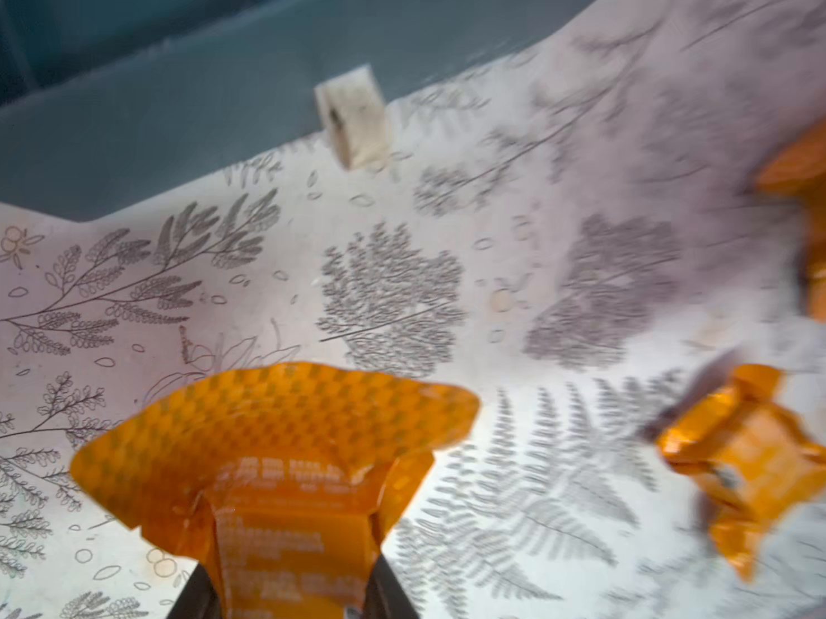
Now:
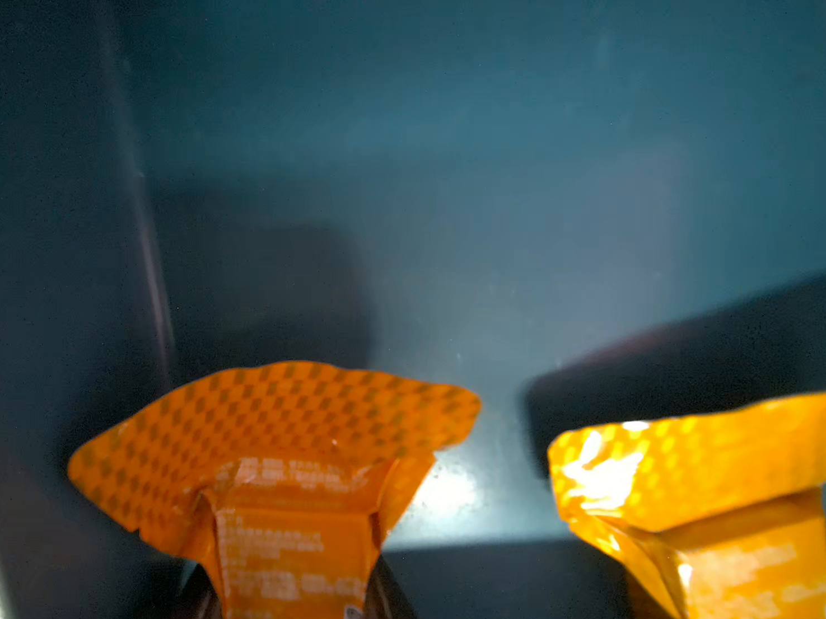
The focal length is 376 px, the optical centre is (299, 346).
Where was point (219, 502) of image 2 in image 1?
moved
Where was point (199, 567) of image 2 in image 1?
on the gripper
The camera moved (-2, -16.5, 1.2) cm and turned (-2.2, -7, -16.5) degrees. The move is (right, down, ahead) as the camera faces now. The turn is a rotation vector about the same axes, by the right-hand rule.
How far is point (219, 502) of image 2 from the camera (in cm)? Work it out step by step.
Match in image 1: it moved, so can't triangulate
Depth ≈ 7.7 cm
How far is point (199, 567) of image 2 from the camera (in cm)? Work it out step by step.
Match in image 1: it moves with the camera, so can't triangulate
Depth ≈ 8.0 cm
